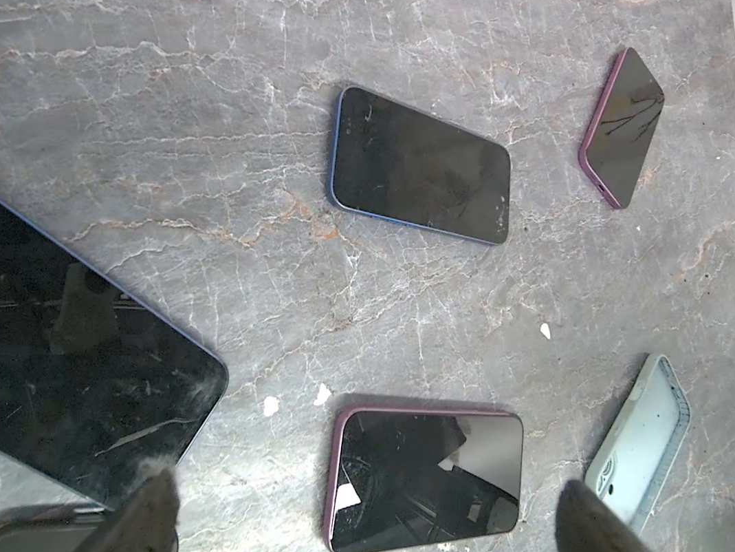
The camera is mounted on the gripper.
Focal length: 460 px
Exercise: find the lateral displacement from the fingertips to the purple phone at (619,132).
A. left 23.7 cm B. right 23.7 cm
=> B
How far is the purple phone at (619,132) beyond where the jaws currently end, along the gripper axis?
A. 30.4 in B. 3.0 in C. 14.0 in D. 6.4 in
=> C
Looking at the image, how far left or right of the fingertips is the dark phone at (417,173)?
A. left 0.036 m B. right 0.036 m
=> B
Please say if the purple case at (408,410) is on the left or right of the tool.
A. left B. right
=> B
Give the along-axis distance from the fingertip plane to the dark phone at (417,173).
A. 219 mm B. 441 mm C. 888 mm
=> A
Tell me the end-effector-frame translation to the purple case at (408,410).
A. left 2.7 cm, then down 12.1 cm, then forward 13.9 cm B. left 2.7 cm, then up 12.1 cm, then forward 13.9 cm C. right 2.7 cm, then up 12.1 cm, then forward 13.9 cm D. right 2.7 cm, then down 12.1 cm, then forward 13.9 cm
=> D
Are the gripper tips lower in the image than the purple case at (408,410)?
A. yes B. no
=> A
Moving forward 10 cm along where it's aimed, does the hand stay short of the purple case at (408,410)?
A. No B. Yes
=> B
